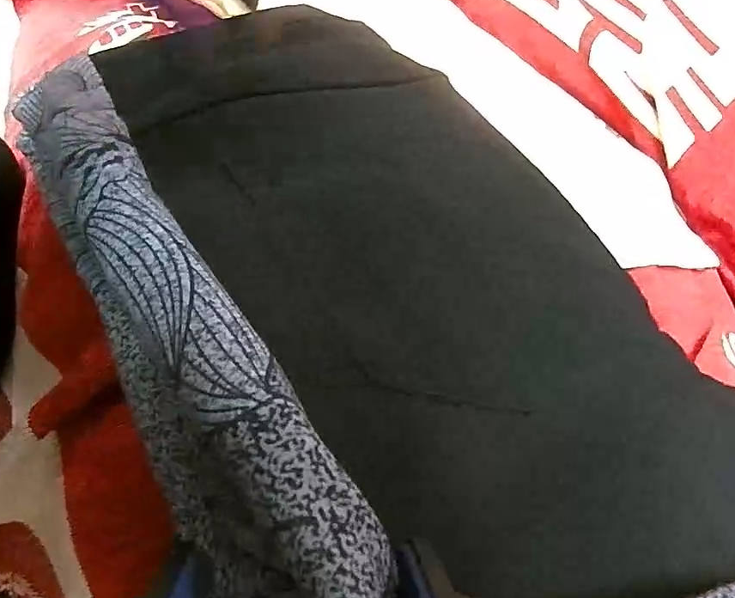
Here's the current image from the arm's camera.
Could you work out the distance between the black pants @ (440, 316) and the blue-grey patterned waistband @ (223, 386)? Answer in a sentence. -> It comes to 7 centimetres.
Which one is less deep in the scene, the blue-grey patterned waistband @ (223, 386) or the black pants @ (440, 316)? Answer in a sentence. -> That's the blue-grey patterned waistband.
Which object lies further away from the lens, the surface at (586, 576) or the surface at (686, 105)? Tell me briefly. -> Farther: the surface at (686, 105)
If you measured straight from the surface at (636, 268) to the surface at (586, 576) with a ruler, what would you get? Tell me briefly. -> About 23 centimetres, straight-line.
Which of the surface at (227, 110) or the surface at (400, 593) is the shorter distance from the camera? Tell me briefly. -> the surface at (400, 593)
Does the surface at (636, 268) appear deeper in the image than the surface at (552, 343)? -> yes
